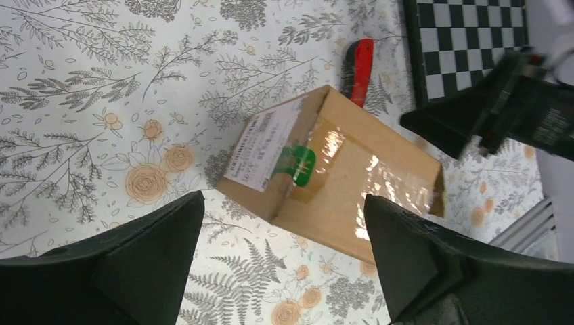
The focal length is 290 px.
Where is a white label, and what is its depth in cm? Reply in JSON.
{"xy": [262, 142], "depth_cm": 24.5}
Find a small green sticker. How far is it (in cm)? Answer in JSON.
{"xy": [298, 158], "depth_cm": 17.5}
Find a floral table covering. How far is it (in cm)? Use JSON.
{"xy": [138, 77], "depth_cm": 29.4}
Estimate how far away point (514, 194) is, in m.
0.59
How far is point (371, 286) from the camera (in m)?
0.43
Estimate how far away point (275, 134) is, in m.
0.22
